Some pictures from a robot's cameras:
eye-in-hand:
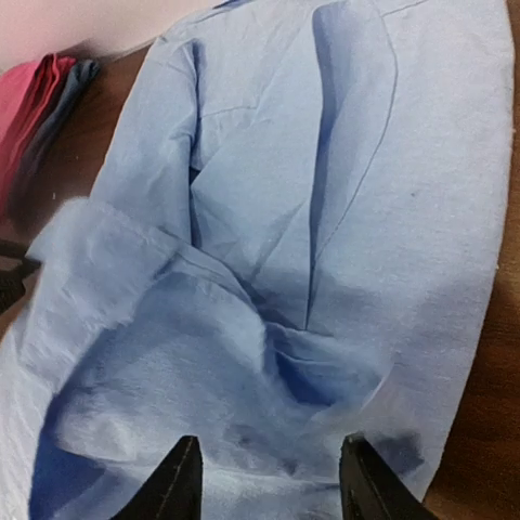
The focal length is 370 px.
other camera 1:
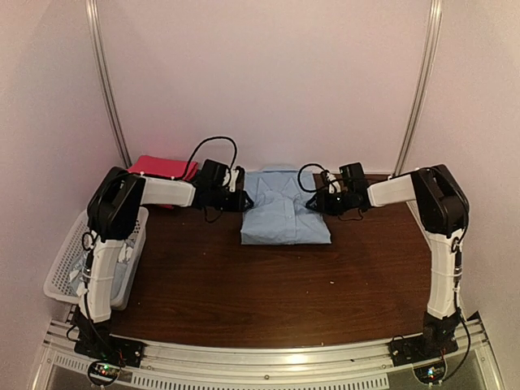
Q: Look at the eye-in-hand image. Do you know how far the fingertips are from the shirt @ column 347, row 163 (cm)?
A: 11.2
